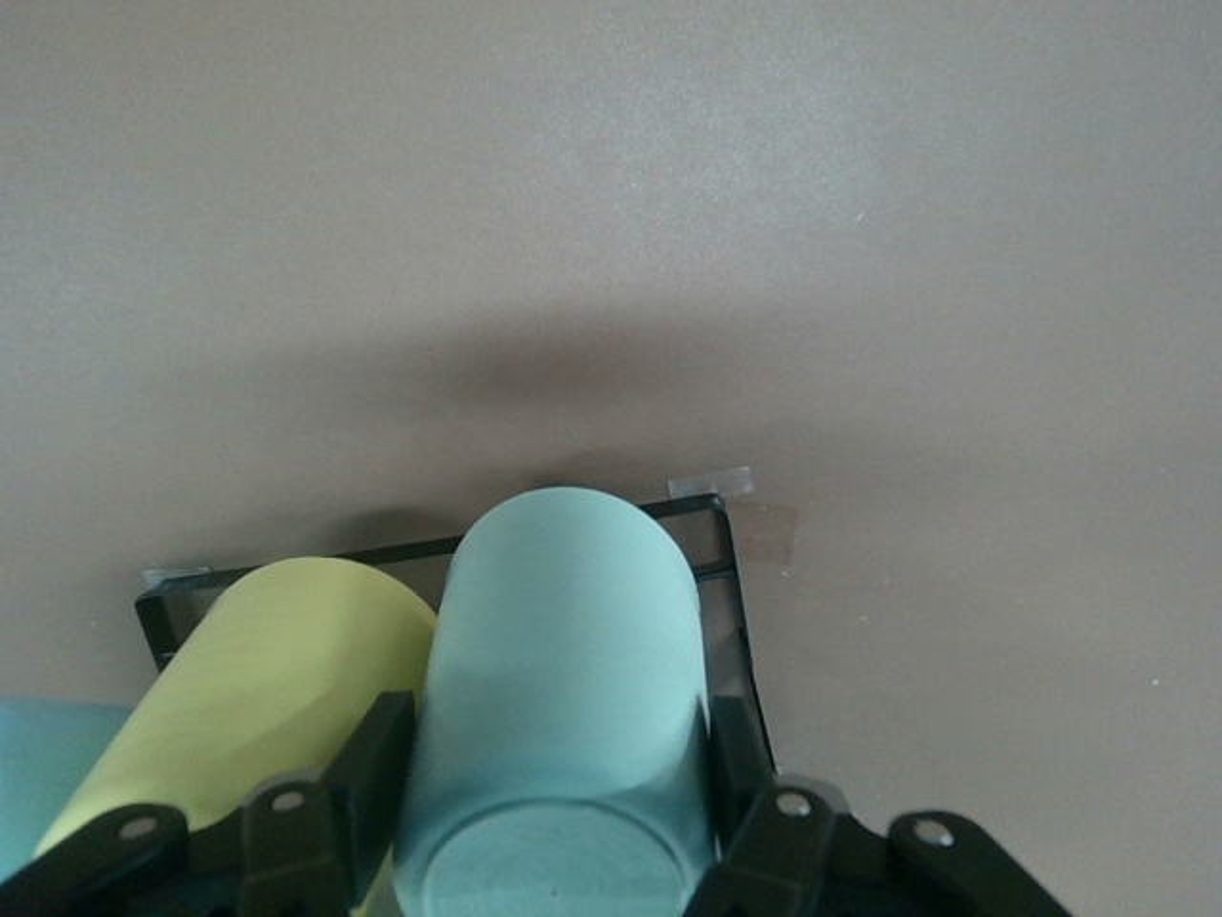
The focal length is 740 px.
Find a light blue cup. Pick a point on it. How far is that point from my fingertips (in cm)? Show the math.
Where the fingertips would meet: pixel (567, 730), depth ≈ 16.4 cm
Light blue cup: pixel (558, 788), depth ≈ 11.8 cm
Forward = object depth - fingertip depth = 11.8 - 16.4 = -4.6 cm
Right of the fingertips ≈ 0.2 cm
Down from the fingertips ≈ -0.7 cm
Total distance = √(forward² + right² + down²) = √((-4.6)² + 0.2² + (-0.7)²) = 4.7 cm
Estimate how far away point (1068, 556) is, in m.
0.278
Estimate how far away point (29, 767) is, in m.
0.153
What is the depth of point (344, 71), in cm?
23.7
